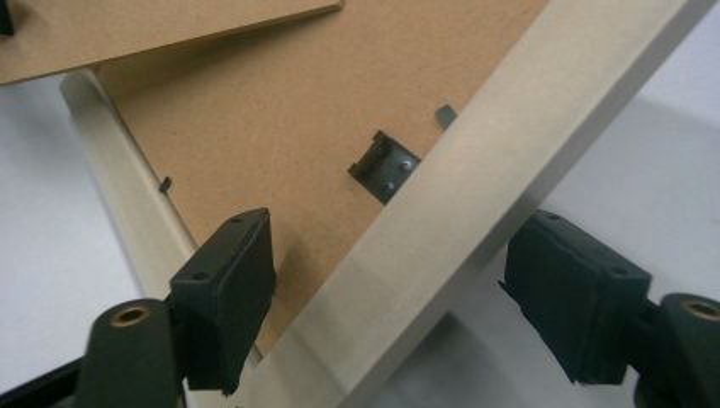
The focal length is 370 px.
Estimate the camera's range to point (364, 104). Give it in m. Answer: roughly 0.128 metres
Estimate the camera's range to point (145, 216). Give it in m. Answer: roughly 0.150 metres
Estimate the camera's range to point (43, 24). Give it in m. Answer: roughly 0.152 metres
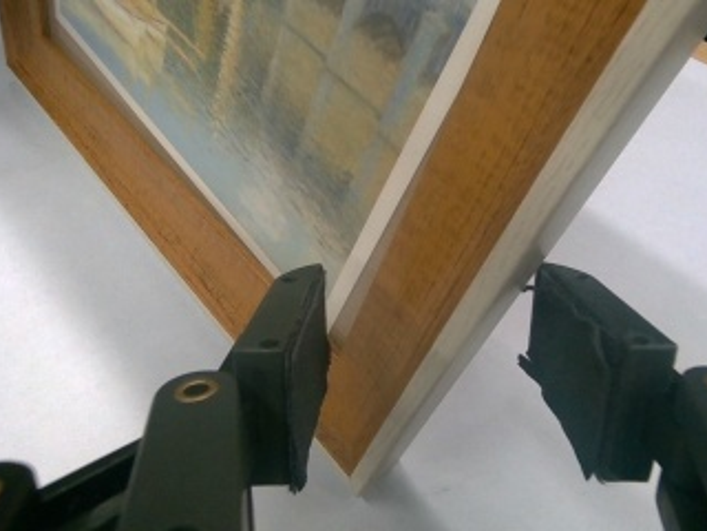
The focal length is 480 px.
Estimate the camera's range to point (219, 173). Give it in m. Answer: roughly 0.137 metres
Estimate the camera's range to point (317, 490). Give it in m. Answer: roughly 0.138 metres
Estimate the camera's range to point (507, 505). Give it in m. Answer: roughly 0.139 metres
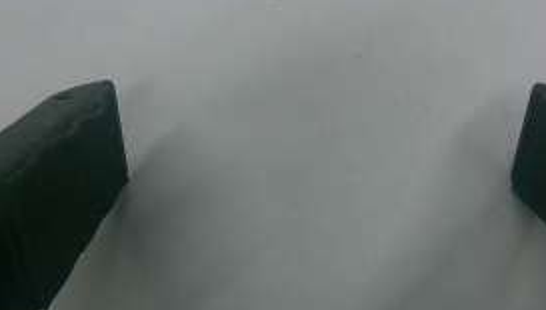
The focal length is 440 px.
Estimate the camera's range to point (467, 17). Give it in m. Answer: roughly 0.110 metres
Estimate the camera's range to point (175, 59). Give it in m. Answer: roughly 0.110 metres
Estimate the camera's range to point (509, 253). Give it in m. Answer: roughly 0.090 metres
